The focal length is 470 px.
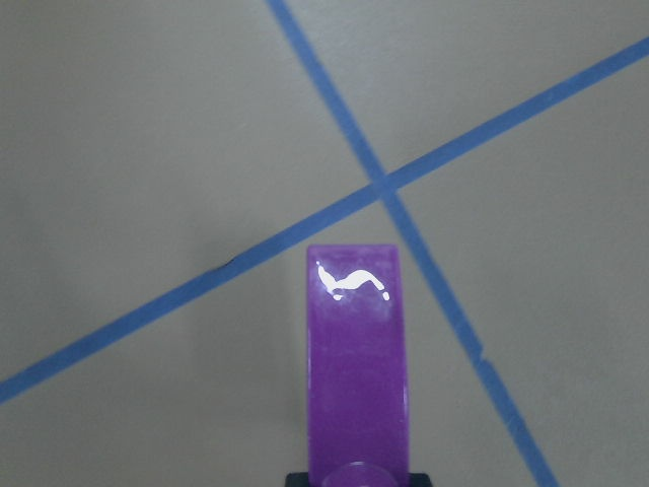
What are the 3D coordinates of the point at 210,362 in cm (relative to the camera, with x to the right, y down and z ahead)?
(-5.9, 6.0, 24.5)

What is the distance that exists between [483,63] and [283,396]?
0.707 feet

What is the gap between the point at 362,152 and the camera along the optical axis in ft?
0.859

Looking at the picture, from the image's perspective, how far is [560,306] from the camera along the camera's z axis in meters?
0.249

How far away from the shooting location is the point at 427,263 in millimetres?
252

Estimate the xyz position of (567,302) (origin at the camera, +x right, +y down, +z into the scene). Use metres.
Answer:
(0.128, 0.030, 0.249)

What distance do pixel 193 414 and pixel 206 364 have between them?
0.083 ft

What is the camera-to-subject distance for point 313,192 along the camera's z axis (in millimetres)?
258

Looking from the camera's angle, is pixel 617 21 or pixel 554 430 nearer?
pixel 554 430

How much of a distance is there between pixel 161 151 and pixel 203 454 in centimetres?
16.2

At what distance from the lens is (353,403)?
149 millimetres

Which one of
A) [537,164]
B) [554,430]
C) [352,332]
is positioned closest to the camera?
[352,332]

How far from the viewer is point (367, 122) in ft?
0.868

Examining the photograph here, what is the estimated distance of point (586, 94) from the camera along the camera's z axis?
10.55 inches

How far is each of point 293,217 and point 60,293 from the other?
0.130m

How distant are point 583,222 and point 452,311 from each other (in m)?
0.088

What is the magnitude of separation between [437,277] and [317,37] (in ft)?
0.503

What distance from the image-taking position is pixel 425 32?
27.4 cm

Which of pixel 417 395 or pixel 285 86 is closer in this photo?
pixel 417 395

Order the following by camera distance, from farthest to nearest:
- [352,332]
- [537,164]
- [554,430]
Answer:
[537,164]
[554,430]
[352,332]

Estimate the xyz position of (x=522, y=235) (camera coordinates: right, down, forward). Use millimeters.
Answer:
(107, -6, 255)

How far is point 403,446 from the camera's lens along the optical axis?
0.147m

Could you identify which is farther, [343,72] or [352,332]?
[343,72]
